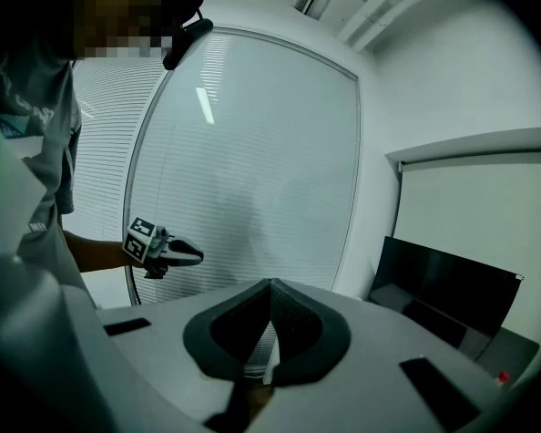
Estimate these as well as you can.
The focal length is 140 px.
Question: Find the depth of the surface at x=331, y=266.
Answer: ~75.7 centimeters

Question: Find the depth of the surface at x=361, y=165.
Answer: ~73.3 centimeters

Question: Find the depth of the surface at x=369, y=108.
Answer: ~72.0 centimeters

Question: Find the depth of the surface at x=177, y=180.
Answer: ~53.8 centimeters

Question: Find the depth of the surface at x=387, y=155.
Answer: ~77.4 centimeters

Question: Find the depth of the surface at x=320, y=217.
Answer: ~70.7 centimeters

